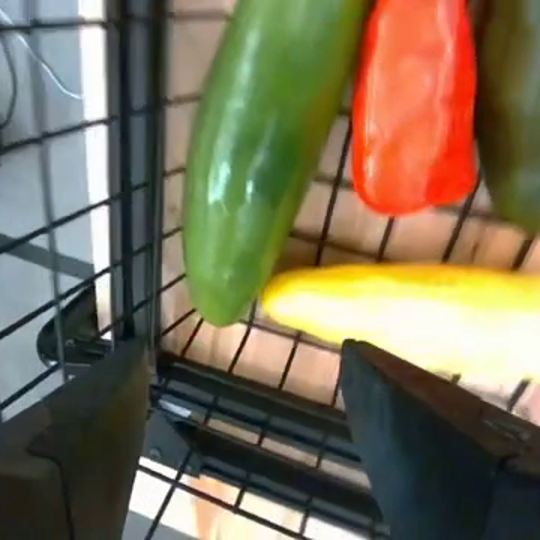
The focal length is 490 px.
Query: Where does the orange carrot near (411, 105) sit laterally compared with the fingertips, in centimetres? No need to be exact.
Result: right by 5 centimeters
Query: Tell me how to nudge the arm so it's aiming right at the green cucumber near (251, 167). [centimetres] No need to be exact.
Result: right by 1 centimeter / up by 3 centimeters
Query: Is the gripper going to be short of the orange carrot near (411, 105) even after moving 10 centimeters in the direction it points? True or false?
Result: false
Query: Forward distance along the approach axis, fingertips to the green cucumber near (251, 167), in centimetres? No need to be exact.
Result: approximately 8 centimeters
